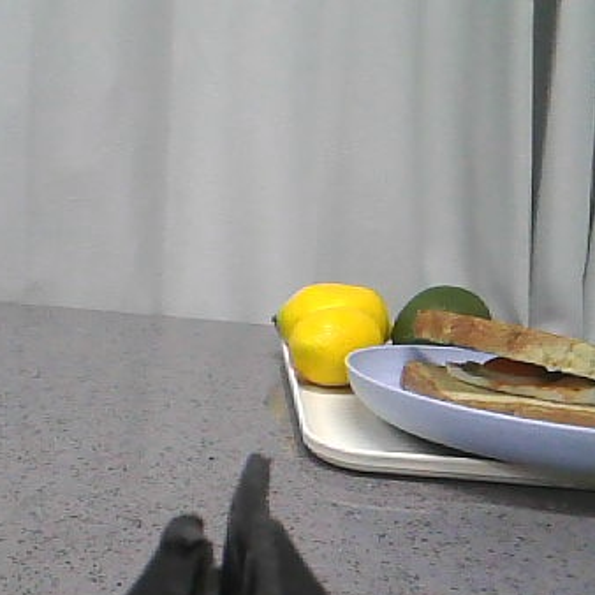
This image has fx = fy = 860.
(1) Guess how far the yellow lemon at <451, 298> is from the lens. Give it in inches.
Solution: 25.6 inches.
